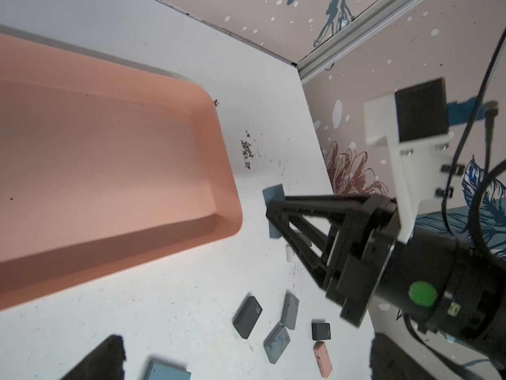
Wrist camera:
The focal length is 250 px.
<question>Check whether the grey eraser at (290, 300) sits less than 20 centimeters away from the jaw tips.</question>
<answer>No</answer>
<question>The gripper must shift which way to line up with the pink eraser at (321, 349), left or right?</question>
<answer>Right, judging by the image.</answer>
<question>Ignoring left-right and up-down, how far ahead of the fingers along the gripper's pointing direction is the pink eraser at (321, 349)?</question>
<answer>Estimated 8.4 inches.</answer>
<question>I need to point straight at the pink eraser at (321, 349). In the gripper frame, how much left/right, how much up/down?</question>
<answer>Shift 5.0 inches right and 12.2 inches down.</answer>
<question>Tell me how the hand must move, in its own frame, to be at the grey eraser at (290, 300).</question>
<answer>The gripper should go 2.9 inches right, 8.9 inches down and 9.2 inches forward.</answer>
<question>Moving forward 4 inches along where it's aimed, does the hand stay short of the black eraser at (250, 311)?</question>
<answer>Yes</answer>
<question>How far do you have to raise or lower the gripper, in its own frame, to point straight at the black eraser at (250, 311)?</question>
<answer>The gripper should go 7.4 inches down.</answer>
